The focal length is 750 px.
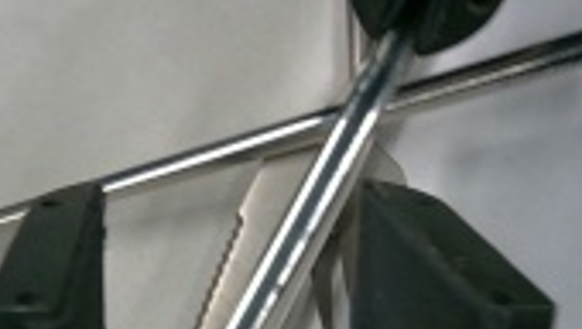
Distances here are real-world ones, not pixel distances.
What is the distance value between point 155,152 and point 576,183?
100mm

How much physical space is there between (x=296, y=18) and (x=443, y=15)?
101 millimetres

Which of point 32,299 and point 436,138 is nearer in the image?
point 32,299

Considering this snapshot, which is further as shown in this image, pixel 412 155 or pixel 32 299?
pixel 412 155

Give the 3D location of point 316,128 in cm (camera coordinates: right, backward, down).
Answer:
(0.5, -17.7, -0.8)

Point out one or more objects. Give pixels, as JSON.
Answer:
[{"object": "chopstick", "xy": [265, 293]}]

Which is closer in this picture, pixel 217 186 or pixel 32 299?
pixel 32 299

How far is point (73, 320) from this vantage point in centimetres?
7.4

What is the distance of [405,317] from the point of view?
0.089 m

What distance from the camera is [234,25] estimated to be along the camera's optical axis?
20.6 centimetres

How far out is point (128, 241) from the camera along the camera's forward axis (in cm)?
17.5

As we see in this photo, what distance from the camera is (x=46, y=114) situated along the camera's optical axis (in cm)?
19.1

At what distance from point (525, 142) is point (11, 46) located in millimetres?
137

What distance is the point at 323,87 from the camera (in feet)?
0.647

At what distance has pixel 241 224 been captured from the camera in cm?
16.6

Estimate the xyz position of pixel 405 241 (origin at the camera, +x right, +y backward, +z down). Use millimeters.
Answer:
(13, -89, 9)

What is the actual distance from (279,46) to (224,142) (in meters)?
0.038

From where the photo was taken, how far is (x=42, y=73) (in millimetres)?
197
